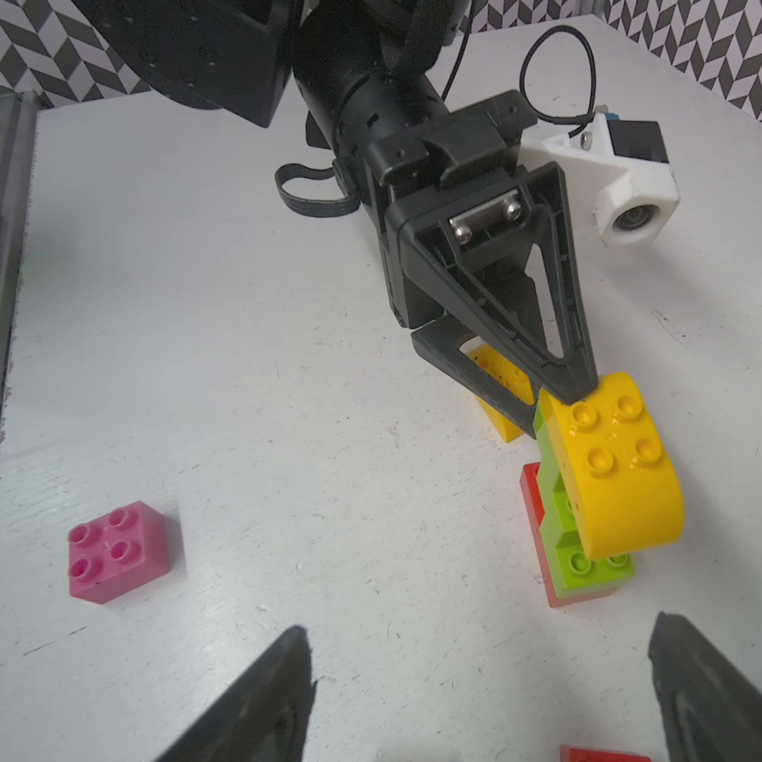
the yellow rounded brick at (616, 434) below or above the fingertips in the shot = above
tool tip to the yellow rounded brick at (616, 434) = 3.3 inches
